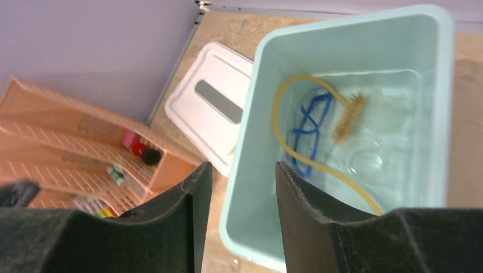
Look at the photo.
After giving the photo a quarter turn to the left, is the gripper above or below the amber rubber tubing at (302, 76)? Format: JSON
Answer: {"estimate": "below"}
If the robot clears objects from right to left in the image, which does it pick first, the white lid at (205, 103) or the amber rubber tubing at (302, 76)? Format: JSON
Answer: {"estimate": "the amber rubber tubing"}
